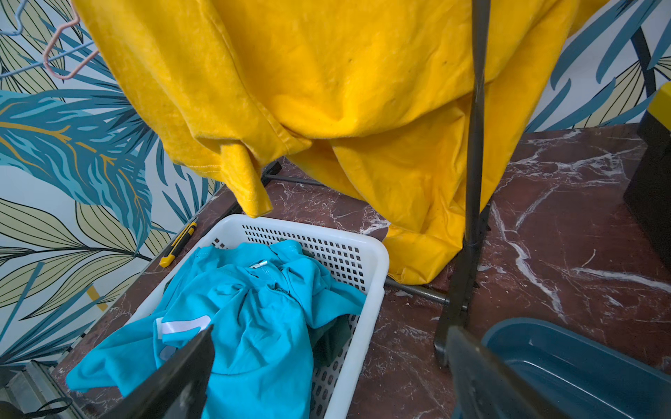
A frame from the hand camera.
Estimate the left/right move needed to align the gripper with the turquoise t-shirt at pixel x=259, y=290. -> 9.5 cm to the left
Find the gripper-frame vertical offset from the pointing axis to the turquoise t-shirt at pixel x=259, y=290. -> 14.5 cm down
